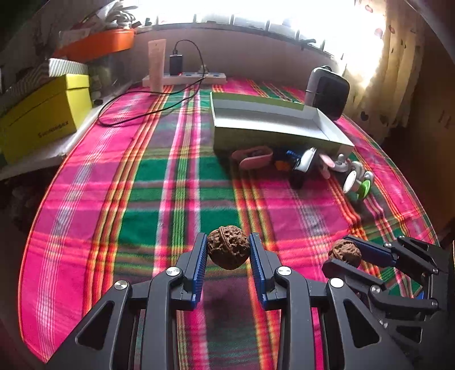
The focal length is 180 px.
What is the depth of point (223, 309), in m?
0.109
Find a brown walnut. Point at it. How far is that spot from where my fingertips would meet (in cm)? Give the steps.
Where the fingertips would meet: at (227, 238), depth ≈ 13.1 cm
Brown walnut: at (228, 251), depth ≈ 10.4 cm
Ahead = object depth - fingertip depth = 10.4 - 13.1 = -2.7 cm
Right of the fingertips ≈ 0.1 cm
Down from the fingertips ≈ 0.1 cm
Straight-line distance = sqrt(ahead^2 + right^2 + down^2) = sqrt((-2.7)^2 + 0.1^2 + 0.1^2) = 2.7 cm
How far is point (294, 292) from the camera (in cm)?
6.1
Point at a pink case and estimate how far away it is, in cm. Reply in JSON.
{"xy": [253, 156], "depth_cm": 20.6}
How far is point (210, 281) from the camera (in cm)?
12.3
